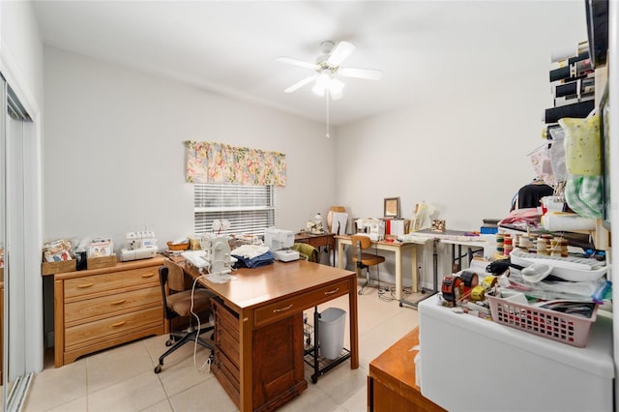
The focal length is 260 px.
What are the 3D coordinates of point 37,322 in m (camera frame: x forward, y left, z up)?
(2.05, 2.15, -0.92)

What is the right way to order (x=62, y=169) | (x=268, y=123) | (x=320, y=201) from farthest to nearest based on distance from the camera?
(x=320, y=201)
(x=268, y=123)
(x=62, y=169)

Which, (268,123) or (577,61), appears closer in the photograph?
(577,61)

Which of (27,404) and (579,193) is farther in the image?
(27,404)

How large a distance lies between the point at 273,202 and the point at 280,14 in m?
2.64

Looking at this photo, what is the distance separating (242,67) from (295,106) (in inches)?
52.2

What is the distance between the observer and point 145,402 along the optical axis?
1.76m

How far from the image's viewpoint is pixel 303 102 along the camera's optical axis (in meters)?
3.90

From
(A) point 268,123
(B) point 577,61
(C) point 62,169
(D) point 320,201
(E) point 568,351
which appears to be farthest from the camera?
(D) point 320,201

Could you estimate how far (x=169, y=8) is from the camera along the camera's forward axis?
2.01 meters

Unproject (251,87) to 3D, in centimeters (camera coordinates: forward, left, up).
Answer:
(340, 75, 155)

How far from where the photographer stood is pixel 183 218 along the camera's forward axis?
129 inches

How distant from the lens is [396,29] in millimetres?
2254

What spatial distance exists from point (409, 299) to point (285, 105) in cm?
337

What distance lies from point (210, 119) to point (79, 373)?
2.92 meters

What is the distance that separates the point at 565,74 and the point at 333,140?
4.32 m

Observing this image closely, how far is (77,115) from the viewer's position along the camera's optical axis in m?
2.63

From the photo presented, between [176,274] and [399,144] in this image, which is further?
[399,144]

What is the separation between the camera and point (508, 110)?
3.18 m

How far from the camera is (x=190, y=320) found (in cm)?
284

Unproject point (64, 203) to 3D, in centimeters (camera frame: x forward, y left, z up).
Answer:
(255, 241, 2)

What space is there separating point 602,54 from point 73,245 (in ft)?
12.1

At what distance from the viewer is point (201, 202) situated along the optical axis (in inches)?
137
